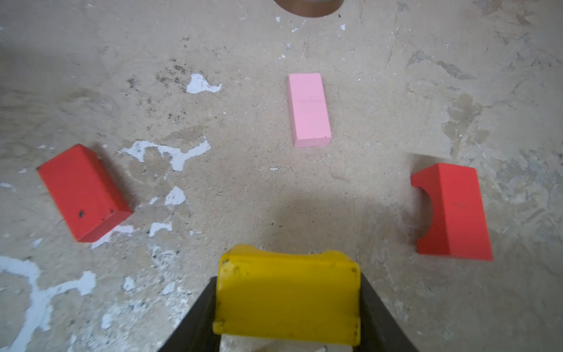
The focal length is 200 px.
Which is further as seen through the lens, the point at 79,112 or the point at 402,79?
the point at 402,79

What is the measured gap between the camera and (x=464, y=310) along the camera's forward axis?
0.473ft

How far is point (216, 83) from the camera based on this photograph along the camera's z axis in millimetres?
184

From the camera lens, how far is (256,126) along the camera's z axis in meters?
0.17

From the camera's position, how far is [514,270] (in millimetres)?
155

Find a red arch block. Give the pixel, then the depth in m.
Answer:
(453, 213), 0.133 m

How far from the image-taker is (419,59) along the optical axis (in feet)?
0.70

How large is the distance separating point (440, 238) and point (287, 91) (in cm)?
15.8

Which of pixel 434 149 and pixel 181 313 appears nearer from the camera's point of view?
pixel 181 313

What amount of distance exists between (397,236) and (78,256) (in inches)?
9.11

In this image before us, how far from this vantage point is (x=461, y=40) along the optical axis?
226mm

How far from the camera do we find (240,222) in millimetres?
150

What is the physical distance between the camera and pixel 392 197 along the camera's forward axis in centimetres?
16.5

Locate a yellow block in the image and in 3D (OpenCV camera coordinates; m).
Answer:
(286,302), at (0.002, 0.042, 0.070)

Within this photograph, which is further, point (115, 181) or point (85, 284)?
point (115, 181)

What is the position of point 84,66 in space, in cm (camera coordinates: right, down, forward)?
(-17.7, -9.2, 17.8)

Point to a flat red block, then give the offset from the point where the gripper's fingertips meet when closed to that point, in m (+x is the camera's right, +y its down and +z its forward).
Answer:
(82, 191), offset (-0.133, -0.040, 0.039)

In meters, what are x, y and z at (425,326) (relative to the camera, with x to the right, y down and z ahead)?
(0.102, 0.100, 0.139)

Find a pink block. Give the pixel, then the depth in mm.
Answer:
(309, 110), 166 mm

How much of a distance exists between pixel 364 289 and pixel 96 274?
168 millimetres

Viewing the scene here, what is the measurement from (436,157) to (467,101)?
0.08m
